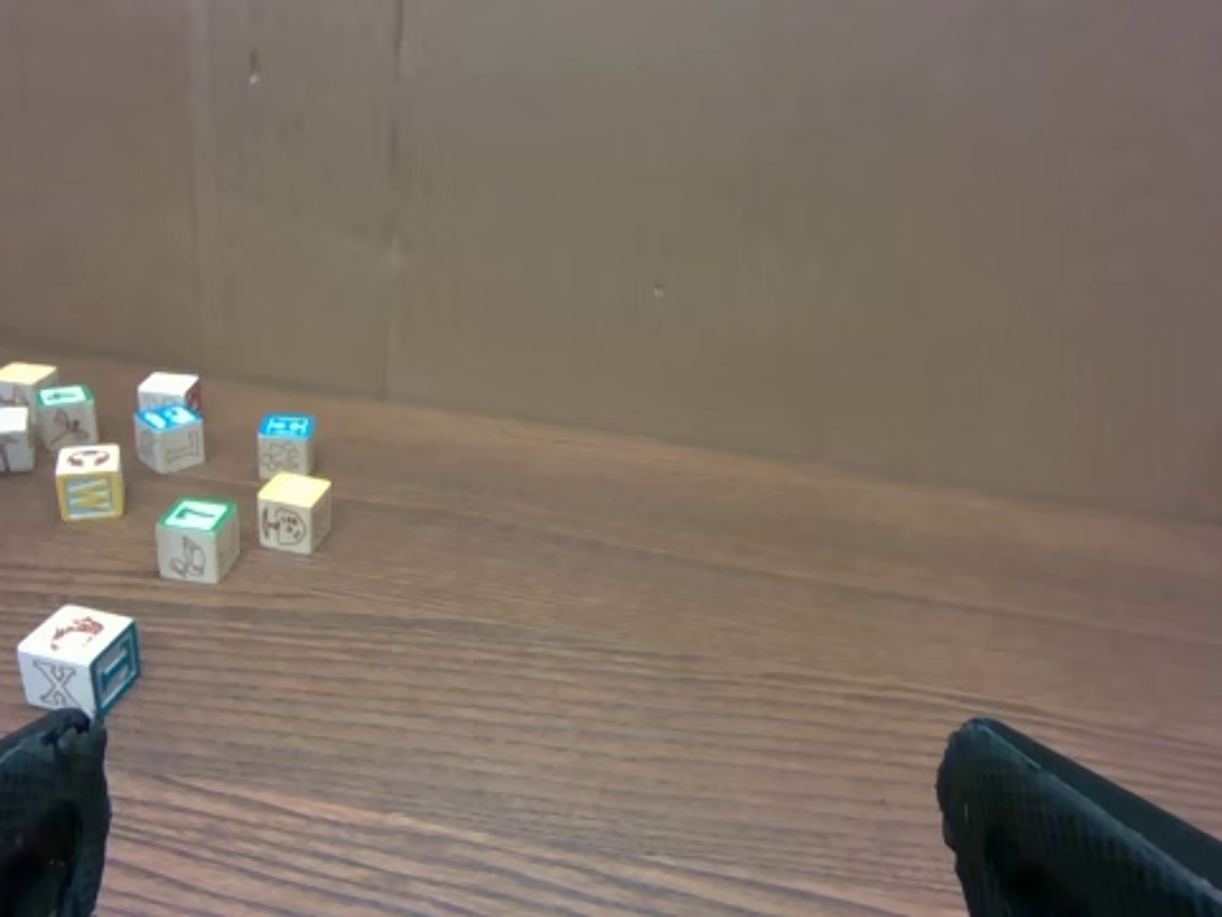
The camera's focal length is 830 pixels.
Suppose the fingers open to 2 centimeters. Is the cream cube at (291,505) too wide to slip between them?
(a) No (b) Yes
b
Must the cream cube at (291,505) go left or right to be in the horizontal centre of the picture?
(a) right (b) left
a
